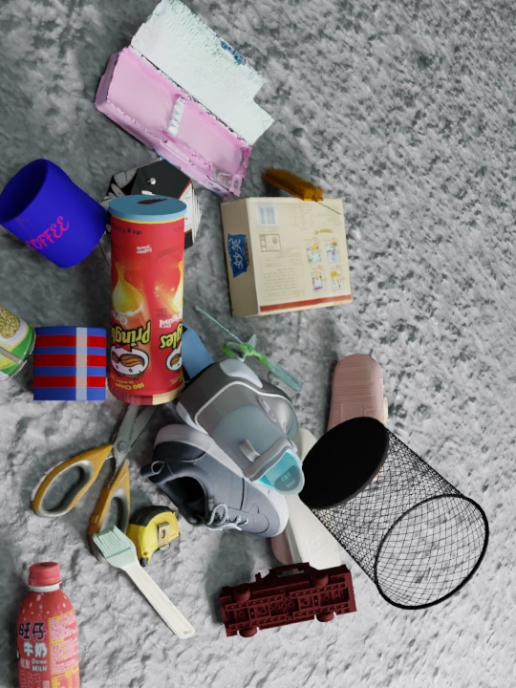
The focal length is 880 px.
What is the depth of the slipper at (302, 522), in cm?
120.8
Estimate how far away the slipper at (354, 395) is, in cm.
129.9
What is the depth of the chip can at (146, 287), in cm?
95.0
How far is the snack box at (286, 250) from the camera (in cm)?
120.6
